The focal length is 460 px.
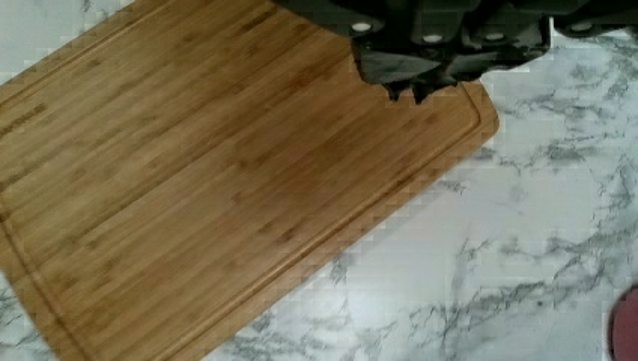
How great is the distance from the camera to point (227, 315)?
36.4 centimetres

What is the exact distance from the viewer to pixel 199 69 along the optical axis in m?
0.413

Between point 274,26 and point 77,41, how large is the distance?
17.9 cm

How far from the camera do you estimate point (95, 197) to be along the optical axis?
383 millimetres

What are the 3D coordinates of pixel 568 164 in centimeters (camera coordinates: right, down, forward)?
(21.2, -1.0, 40.8)

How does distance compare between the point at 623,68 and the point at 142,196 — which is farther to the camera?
the point at 623,68

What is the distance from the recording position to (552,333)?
372 mm

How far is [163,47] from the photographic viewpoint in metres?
0.418

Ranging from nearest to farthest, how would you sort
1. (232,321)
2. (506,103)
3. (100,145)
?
(232,321) → (100,145) → (506,103)

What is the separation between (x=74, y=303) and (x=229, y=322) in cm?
12.2

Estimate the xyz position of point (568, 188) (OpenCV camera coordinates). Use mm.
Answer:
(209, 11, 403)

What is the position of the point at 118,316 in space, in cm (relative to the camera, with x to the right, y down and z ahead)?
(-16.1, 10.9, 36.1)

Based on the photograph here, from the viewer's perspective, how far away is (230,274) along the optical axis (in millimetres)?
370

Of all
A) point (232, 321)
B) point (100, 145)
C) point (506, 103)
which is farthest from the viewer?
point (506, 103)

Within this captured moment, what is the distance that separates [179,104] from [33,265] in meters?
0.173

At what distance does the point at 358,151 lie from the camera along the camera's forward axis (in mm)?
396

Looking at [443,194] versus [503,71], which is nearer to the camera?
[443,194]

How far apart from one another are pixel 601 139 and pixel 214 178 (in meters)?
0.341

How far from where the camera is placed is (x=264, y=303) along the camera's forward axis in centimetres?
36.8

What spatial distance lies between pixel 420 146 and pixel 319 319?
0.546 feet

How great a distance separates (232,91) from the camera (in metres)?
0.409

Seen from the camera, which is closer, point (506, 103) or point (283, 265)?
point (283, 265)
